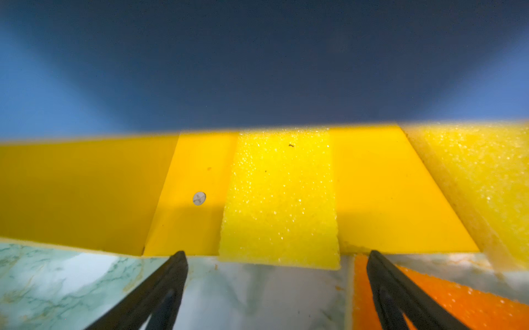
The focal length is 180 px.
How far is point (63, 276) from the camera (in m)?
0.129
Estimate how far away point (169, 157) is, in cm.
15.2
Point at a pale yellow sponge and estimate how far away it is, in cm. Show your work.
Position in the image: (280, 227)
Endpoints: (228, 191), (334, 199)
Size in the image = sqrt((334 - 228)**2 + (199 - 191)**2) = 106 px
Actual size ~ 6.6 cm
Distance = focal length * actual size / size in the image = 180 * 6.6 / 106 = 11.2 cm
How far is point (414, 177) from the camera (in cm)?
14.2
